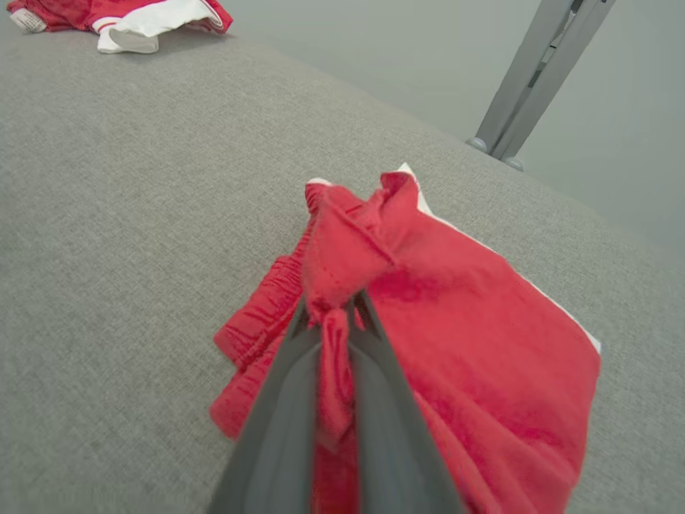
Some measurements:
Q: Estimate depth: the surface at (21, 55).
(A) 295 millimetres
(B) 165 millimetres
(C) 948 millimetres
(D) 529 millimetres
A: (A) 295 millimetres
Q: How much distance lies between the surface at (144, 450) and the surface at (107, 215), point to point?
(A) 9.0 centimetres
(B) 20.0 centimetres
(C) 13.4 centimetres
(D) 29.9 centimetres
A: (C) 13.4 centimetres
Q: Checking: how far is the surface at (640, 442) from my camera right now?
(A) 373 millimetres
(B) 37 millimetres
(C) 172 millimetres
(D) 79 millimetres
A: (C) 172 millimetres
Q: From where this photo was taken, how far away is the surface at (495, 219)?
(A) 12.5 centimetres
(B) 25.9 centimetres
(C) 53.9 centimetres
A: (B) 25.9 centimetres
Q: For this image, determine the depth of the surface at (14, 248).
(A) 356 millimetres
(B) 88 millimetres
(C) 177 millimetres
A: (C) 177 millimetres
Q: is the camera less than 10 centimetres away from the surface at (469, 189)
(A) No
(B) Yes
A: (A) No
